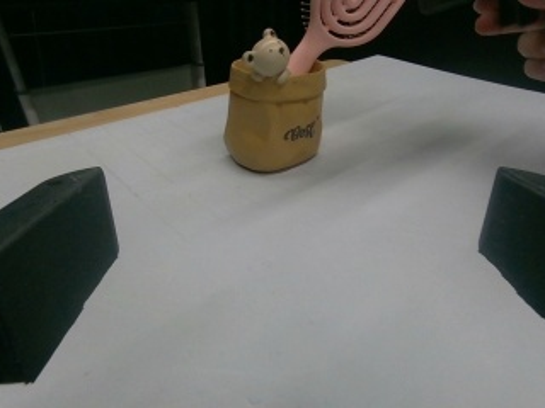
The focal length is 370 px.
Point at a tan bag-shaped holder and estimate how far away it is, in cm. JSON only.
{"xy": [273, 131], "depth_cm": 28.3}
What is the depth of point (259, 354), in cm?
16.7
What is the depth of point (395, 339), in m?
0.175
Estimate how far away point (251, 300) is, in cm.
19.4
